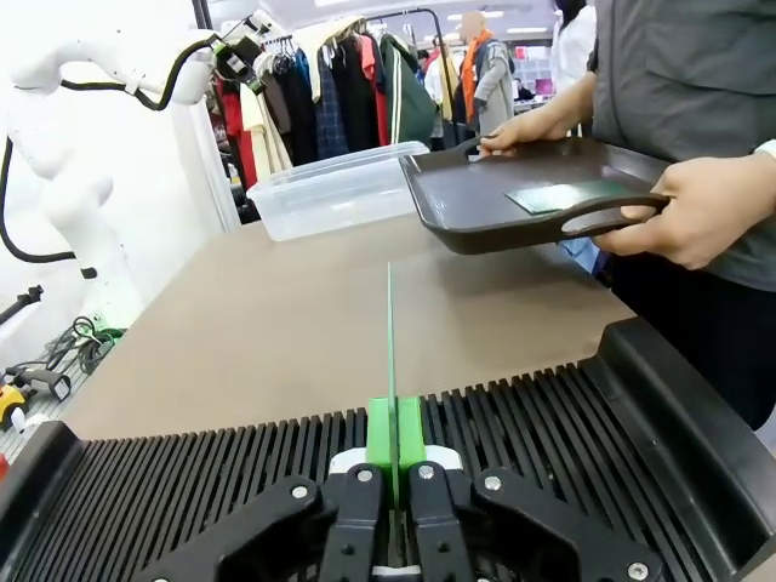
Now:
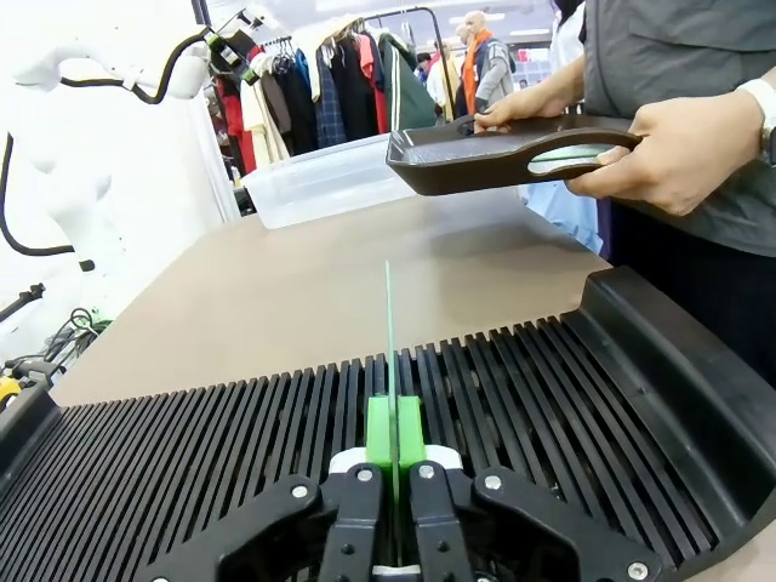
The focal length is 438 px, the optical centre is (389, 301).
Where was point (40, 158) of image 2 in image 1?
[42, 164]
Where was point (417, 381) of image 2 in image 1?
[445, 424]
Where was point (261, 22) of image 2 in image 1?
[268, 29]
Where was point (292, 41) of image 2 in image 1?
[293, 40]
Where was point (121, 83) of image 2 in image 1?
[123, 87]
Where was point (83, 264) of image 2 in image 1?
[84, 272]
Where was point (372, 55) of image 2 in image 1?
[374, 56]
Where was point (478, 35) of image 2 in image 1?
[478, 37]
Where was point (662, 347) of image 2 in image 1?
[673, 406]
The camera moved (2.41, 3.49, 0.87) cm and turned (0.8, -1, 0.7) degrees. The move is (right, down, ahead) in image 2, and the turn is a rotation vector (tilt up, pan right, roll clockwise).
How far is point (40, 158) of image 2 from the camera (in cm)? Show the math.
Same point in image 1: (42, 164)
Lens distortion: too large to triangulate
Depth ≈ 69.7 cm
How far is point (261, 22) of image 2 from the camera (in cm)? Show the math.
Same point in image 1: (268, 29)
Lens distortion: too large to triangulate
Depth ≈ 74.6 cm
